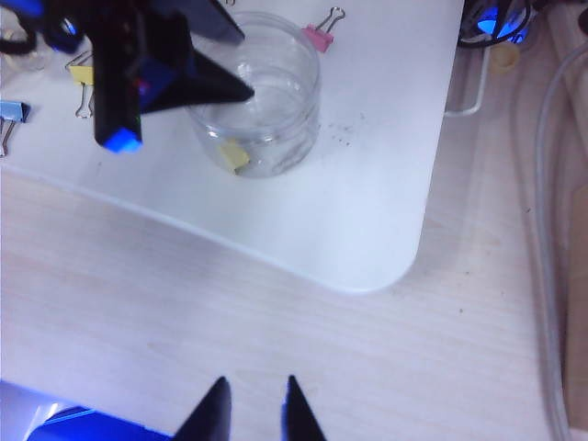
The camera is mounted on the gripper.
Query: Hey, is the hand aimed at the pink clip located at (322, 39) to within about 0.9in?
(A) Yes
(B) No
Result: (B) No
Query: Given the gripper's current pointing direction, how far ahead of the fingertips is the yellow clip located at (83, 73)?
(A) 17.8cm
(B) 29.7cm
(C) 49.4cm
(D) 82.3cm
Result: (B) 29.7cm
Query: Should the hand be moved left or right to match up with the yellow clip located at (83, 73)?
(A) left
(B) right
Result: (A) left
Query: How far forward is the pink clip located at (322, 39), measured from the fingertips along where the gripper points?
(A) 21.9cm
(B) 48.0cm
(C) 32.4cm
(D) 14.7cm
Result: (C) 32.4cm
